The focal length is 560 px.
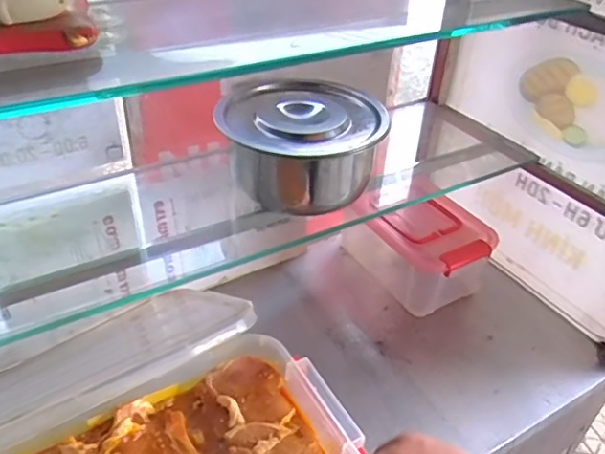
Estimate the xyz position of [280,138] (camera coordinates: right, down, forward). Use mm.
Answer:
(-27, -112, 707)

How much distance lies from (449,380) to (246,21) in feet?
2.011

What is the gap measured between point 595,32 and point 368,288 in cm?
53.0

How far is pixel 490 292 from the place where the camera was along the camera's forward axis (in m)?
1.043

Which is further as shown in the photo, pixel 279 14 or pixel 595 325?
pixel 595 325

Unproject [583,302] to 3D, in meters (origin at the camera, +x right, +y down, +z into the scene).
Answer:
(0.475, 0.128, 0.950)

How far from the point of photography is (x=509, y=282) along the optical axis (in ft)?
3.496

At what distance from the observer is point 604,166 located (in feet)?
2.805

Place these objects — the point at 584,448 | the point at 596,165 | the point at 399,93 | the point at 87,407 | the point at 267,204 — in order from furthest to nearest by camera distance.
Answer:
the point at 584,448 > the point at 399,93 > the point at 596,165 > the point at 267,204 > the point at 87,407

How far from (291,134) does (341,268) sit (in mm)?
421

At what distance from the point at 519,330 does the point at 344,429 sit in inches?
19.40

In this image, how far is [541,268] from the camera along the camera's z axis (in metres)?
1.005

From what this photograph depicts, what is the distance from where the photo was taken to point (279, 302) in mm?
985

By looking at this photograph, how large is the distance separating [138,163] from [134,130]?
7.1 centimetres

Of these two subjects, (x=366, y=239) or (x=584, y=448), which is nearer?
(x=366, y=239)

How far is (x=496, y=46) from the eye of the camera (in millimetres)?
930

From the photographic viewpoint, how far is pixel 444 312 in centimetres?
97.3

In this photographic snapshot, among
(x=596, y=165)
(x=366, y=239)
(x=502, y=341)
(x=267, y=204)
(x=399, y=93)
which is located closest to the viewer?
(x=267, y=204)

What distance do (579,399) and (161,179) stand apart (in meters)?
0.850

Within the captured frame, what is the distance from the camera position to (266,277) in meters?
1.032

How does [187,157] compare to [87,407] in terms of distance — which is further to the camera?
[187,157]

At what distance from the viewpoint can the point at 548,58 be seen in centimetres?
87.7

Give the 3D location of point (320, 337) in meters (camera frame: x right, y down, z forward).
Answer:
(0.029, 0.184, 0.929)
